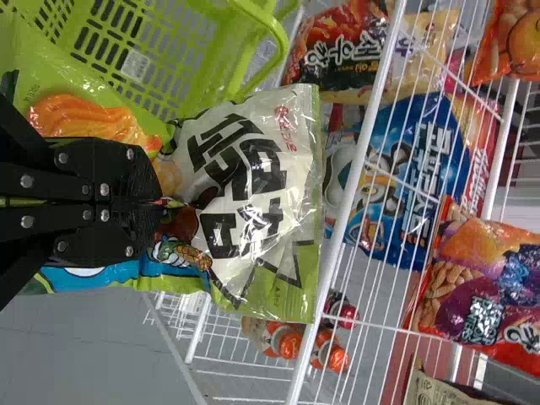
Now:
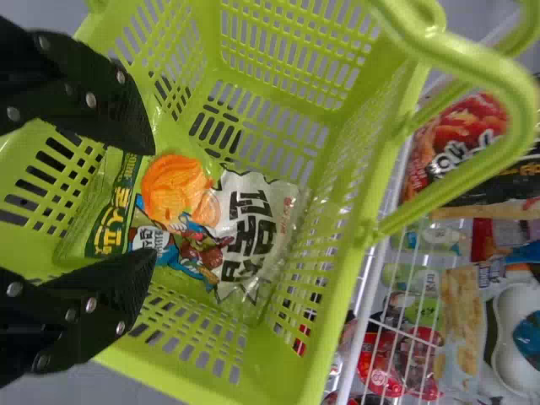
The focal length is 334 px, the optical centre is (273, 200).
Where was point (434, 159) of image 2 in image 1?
[306, 54]
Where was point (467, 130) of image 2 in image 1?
[329, 33]
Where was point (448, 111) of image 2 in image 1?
[320, 16]
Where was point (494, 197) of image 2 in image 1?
[341, 86]
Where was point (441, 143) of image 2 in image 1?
[312, 41]
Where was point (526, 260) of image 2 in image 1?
[354, 130]
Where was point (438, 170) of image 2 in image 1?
[308, 63]
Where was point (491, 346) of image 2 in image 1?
[326, 184]
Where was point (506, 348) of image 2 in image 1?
[334, 183]
